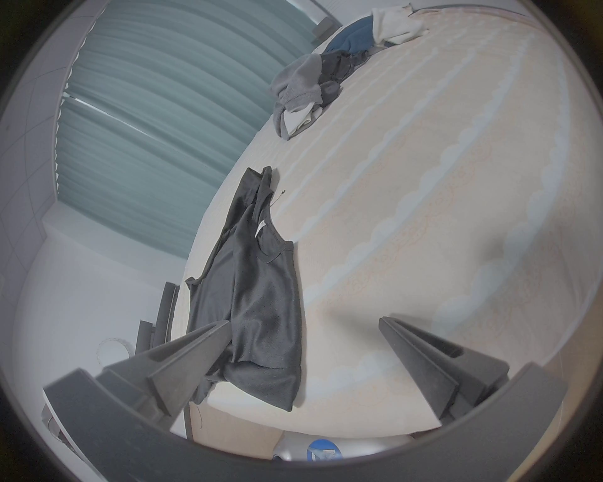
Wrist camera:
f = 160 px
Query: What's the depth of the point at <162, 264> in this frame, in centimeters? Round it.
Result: 198 centimeters or so.
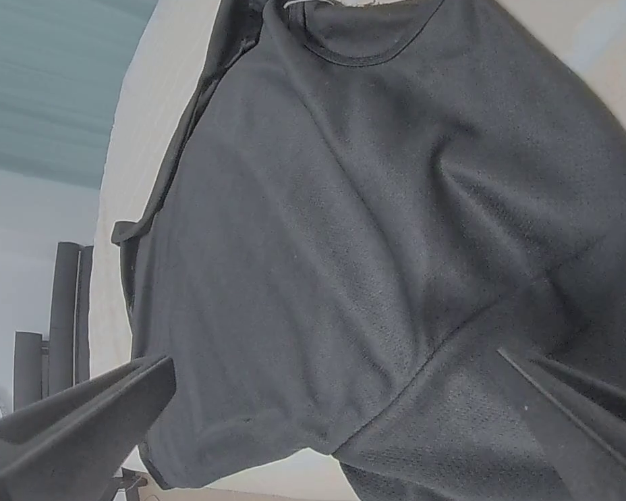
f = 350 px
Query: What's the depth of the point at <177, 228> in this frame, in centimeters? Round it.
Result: 38 centimeters or so.
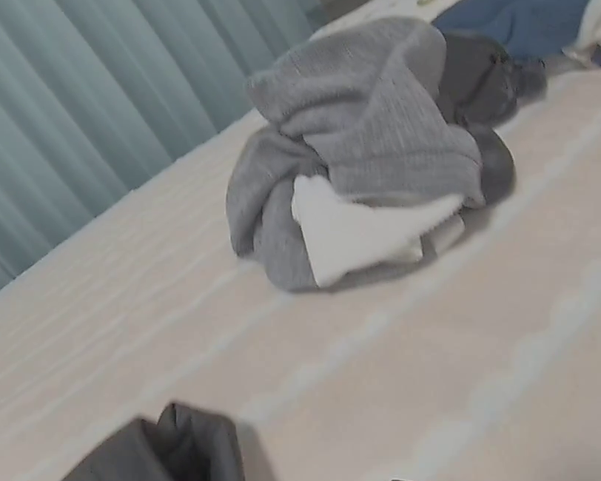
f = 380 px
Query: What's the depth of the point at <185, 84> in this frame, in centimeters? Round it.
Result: 130 centimeters or so.
